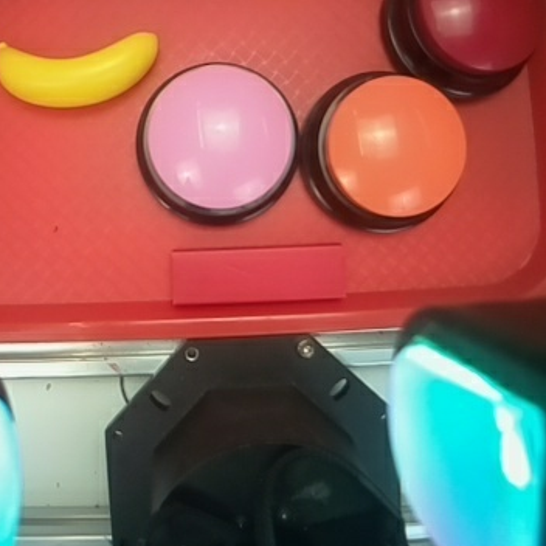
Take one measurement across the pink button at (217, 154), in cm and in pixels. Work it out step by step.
Actual span: about 7.8 cm
Edge pixels: (217, 64), (217, 222)
Span in pixels = 222 - 64 = 158 px
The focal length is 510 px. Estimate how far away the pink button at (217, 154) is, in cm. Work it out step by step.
Distance from the camera = focal length * actual span / span in pixels = 510 * 7.8 / 158 = 25.2 cm
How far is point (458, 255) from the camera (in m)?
0.283
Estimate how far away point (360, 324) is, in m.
0.267
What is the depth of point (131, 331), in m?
0.264
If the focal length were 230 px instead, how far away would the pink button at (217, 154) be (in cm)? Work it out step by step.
Distance from the camera = focal length * actual span / span in pixels = 230 * 7.8 / 158 = 11.4 cm
